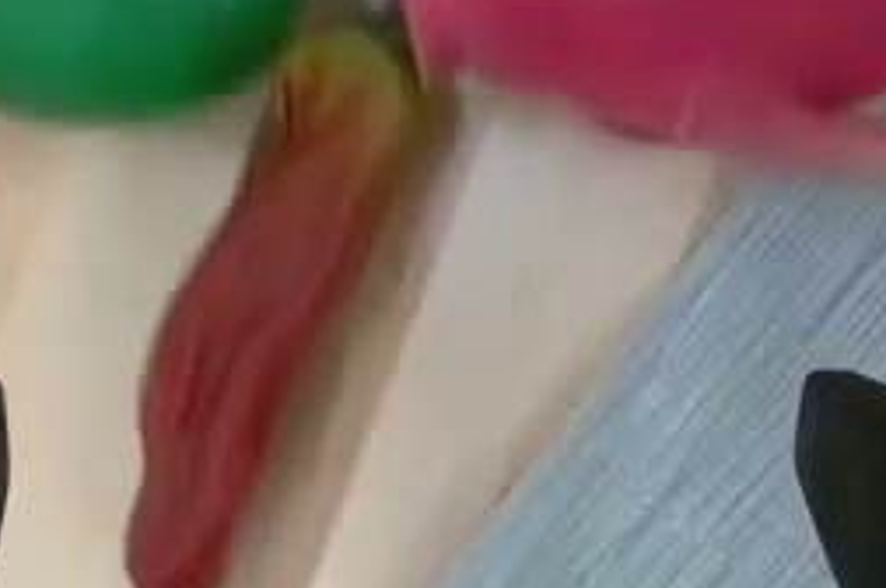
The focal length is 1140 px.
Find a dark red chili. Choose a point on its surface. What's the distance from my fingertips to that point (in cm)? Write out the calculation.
Where the fingertips would meet: at (402, 429), depth ≈ 11.0 cm
Dark red chili: at (243, 348), depth ≈ 22.0 cm
Ahead = object depth - fingertip depth = 22.0 - 11.0 = 11.0 cm
Right of the fingertips ≈ -2.1 cm
Down from the fingertips ≈ 0.4 cm
Total distance = √(ahead² + right² + down²) = √(11.0² + (-2.1)² + 0.4²) = 11.2 cm
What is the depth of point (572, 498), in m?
0.223
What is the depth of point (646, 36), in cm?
15.0
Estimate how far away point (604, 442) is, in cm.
22.1
